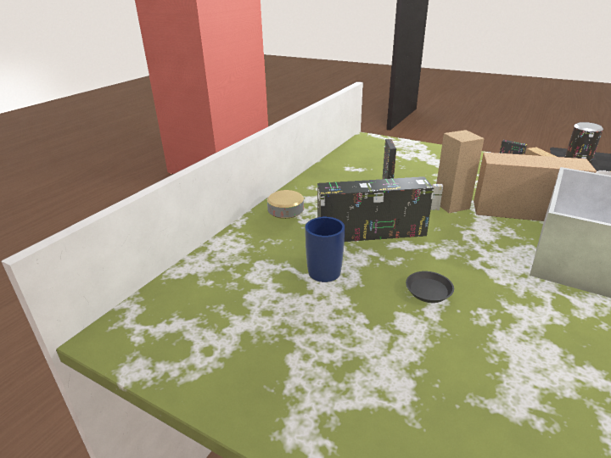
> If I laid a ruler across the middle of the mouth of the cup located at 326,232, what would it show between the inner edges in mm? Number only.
62
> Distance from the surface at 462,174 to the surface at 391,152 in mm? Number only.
166
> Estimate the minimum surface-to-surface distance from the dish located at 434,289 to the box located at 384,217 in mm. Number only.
135
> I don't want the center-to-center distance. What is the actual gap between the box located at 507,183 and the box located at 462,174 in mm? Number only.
11
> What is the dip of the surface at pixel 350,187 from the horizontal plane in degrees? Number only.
0
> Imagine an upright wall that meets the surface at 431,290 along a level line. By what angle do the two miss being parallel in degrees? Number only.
90
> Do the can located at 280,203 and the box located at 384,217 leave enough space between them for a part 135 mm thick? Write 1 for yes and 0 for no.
0
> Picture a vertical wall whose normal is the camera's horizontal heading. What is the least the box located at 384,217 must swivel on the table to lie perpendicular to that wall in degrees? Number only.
85
